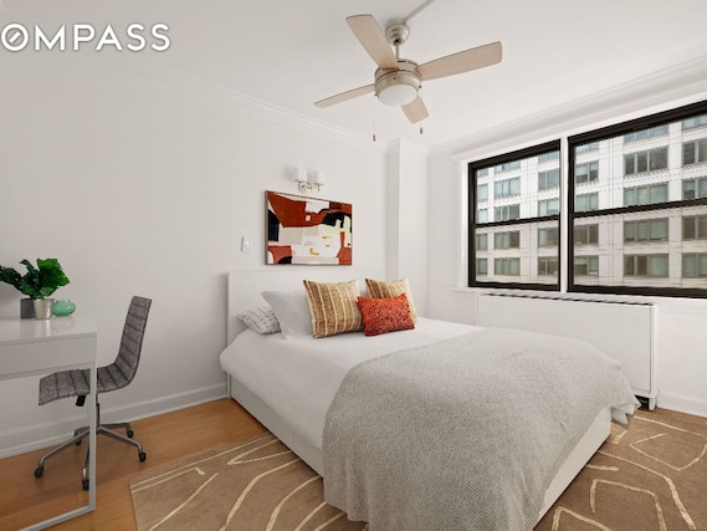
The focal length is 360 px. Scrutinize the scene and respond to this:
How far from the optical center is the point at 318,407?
1767mm

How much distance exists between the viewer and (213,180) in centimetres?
288

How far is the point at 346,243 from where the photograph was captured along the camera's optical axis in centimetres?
375

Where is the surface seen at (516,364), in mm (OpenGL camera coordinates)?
(787, -482, -1769)

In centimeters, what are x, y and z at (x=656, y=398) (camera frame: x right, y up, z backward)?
(237, -104, -289)

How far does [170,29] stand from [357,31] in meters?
1.26

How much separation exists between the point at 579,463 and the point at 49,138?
11.9ft

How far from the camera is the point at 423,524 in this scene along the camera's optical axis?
3.76ft

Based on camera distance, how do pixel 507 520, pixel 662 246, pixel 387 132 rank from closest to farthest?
pixel 507 520 → pixel 662 246 → pixel 387 132

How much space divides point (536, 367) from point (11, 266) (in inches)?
117

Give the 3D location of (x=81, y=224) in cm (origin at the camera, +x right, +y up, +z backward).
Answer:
(-178, 27, -231)

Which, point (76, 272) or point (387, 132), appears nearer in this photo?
point (76, 272)

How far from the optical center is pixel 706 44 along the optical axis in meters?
2.40

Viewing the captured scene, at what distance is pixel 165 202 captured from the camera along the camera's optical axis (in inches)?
104

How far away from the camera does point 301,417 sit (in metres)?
1.85

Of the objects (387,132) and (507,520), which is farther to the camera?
(387,132)

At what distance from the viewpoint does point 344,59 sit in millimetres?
2446

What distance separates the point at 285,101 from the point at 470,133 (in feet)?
6.72

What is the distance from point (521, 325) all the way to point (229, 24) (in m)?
3.37

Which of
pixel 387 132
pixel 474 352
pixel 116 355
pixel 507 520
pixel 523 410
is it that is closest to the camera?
pixel 507 520

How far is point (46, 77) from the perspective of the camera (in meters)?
2.21

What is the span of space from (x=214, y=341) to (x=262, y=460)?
118 centimetres

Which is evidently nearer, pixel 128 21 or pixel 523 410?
pixel 523 410
